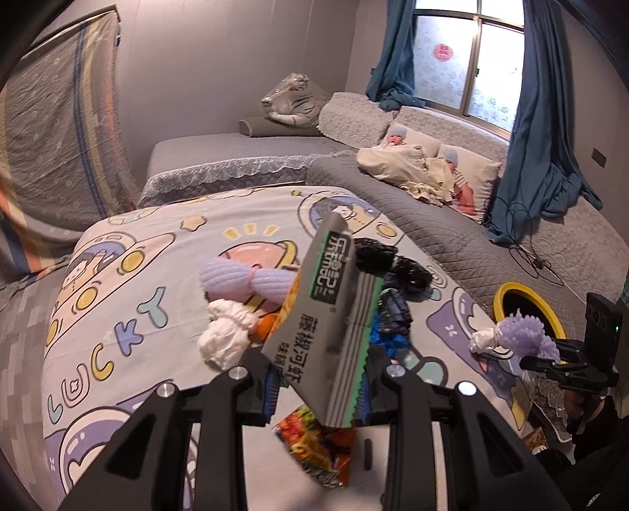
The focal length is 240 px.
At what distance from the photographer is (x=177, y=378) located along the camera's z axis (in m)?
0.210

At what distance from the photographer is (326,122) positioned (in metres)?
1.927

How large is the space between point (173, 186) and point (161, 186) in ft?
0.205

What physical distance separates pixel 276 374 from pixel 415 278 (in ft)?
0.990

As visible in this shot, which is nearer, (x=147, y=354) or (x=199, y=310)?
(x=147, y=354)

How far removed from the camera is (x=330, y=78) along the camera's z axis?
76.06 inches

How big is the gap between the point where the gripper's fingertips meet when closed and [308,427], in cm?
9.6

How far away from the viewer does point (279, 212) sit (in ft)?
1.624

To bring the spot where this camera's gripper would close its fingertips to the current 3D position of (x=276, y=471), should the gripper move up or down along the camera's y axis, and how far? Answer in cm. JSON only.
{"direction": "down", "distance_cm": 14.7}

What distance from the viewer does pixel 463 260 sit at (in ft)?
2.535

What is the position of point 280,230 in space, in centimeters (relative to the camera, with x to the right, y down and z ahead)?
(-6.3, -6.8, 44.3)

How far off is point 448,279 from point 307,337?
415mm

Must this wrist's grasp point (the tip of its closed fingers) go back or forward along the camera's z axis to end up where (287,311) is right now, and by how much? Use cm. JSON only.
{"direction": "back", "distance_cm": 5.1}

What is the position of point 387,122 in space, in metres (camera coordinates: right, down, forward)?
(0.538, -1.083, 1.514)

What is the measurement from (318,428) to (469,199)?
1281 millimetres

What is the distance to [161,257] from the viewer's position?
342 millimetres

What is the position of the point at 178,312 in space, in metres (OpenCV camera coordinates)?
(-0.176, 0.059, 0.273)

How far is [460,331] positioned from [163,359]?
1.307ft

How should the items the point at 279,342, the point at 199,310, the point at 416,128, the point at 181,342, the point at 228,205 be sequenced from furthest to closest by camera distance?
1. the point at 416,128
2. the point at 228,205
3. the point at 199,310
4. the point at 181,342
5. the point at 279,342

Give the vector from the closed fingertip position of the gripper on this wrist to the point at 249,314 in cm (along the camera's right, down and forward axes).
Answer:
(-7.4, 1.8, 13.3)

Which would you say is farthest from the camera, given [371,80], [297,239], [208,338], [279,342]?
[371,80]

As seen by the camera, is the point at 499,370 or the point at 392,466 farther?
the point at 499,370

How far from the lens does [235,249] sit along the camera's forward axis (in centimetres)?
38.7

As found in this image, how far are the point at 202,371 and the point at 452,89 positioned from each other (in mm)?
2331

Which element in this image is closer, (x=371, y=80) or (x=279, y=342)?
(x=279, y=342)

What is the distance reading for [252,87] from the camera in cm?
163.6

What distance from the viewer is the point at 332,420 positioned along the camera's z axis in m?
0.069
